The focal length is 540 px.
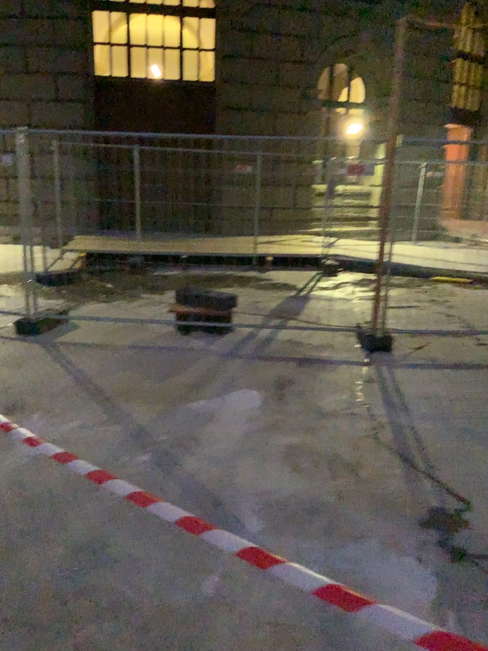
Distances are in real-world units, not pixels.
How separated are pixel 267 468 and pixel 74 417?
133 cm

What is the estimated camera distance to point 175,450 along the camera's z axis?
312 centimetres

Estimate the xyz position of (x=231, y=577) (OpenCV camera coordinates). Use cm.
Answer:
(-5, 103, 216)

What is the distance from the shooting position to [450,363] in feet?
15.7

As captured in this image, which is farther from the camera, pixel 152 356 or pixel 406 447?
pixel 152 356

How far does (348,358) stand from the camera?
191 inches

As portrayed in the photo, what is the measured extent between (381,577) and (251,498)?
0.74 metres

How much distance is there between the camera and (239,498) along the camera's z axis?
8.76 ft

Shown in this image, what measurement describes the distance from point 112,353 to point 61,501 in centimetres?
227

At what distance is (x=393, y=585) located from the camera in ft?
6.89

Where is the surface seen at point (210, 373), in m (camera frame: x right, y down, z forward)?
(-0.26, 0.45, 4.42)

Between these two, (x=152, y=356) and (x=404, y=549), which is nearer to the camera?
(x=404, y=549)

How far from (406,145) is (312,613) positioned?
13.5 ft

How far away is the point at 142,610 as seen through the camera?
1.94 metres

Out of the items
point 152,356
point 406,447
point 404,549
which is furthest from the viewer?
point 152,356

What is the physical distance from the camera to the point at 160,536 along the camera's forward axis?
239 centimetres

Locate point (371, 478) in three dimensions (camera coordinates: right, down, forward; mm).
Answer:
(687, 857, 2900)

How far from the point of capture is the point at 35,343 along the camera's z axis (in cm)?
488

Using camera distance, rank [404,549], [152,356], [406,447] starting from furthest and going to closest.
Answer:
[152,356] → [406,447] → [404,549]

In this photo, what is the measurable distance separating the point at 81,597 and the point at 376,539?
1248 mm

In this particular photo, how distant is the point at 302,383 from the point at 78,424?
68.4 inches

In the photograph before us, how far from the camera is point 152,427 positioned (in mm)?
3408
